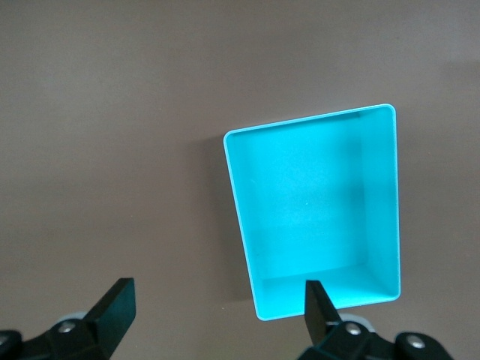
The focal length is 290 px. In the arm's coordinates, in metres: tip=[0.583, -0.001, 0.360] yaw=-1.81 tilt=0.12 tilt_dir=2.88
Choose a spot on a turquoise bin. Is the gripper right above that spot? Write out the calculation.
Turquoise bin: pixel (313, 179)
Spot straight below the gripper: (232, 179)
Offset right in the image ≈ 0.143 m
Offset up in the image ≈ -0.026 m
Image right, in the arm's axes = (cos(yaw), sin(yaw)) = (cos(-1.81), sin(-1.81)) = (-0.237, -0.972)
Image up, in the arm's axes = (-sin(yaw), cos(yaw)) = (0.972, -0.237)
Move = offset right × image right + offset up × image up = 0.143 × (-0.237, -0.972) + (-0.026) × (0.972, -0.237) = (-0.059, -0.133) m
Goal = tip + move = (0.583, -0.001) + (-0.059, -0.133) = (0.524, -0.134) m
Length of the move = √((-0.059)² + (-0.133)²) = 0.145 m
Lined up (within 0.02 m)? 0.145 ≥ 0.02, so no
